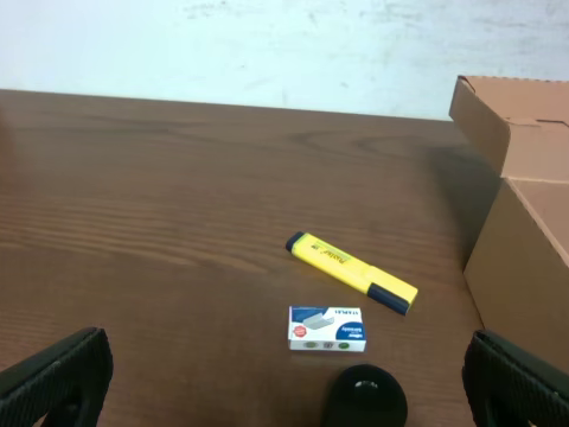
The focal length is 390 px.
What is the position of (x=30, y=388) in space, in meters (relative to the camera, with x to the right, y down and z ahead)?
(-0.045, 0.031, 0.067)

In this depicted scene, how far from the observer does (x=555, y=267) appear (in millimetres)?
213

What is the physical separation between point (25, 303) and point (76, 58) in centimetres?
45.1

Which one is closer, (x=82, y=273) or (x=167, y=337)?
(x=167, y=337)

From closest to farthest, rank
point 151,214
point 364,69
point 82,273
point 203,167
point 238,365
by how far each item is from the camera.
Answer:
point 238,365 → point 82,273 → point 151,214 → point 203,167 → point 364,69

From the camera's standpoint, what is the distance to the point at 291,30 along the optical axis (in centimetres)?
54.1

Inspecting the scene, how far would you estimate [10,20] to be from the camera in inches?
22.53

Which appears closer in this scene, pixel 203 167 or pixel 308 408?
pixel 308 408

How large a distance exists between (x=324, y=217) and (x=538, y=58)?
0.406m

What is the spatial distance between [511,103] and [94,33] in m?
0.568

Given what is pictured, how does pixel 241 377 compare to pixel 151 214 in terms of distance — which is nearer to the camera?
pixel 241 377

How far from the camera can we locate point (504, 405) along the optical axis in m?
0.079

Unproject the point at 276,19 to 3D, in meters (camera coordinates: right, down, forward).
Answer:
(-0.011, -0.270, 0.535)

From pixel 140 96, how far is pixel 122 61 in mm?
58

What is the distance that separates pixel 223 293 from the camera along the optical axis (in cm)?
31.1

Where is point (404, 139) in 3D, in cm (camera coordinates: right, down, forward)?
(16.8, -10.4, 53.9)

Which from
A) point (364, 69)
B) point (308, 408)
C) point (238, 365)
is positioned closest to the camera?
point (308, 408)

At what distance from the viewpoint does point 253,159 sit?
0.481 meters

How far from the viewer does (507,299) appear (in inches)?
10.24

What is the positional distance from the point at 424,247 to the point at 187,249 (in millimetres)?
220

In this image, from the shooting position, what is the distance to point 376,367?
0.806ft

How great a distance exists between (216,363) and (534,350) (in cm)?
20.1

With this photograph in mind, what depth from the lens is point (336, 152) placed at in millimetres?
501
